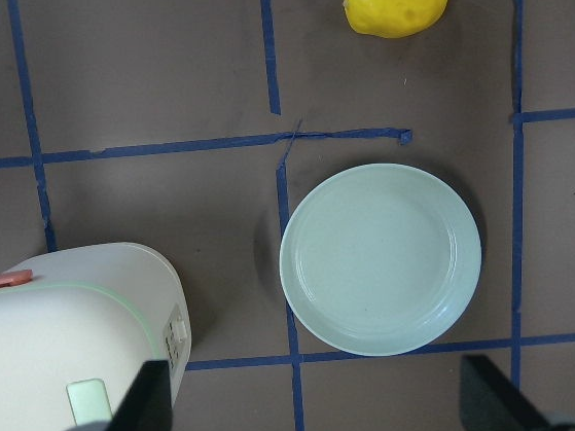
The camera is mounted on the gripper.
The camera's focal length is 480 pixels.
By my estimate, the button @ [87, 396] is 12.7 in from the camera.
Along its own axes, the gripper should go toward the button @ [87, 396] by 5.6 in to the left and 3.7 in down.
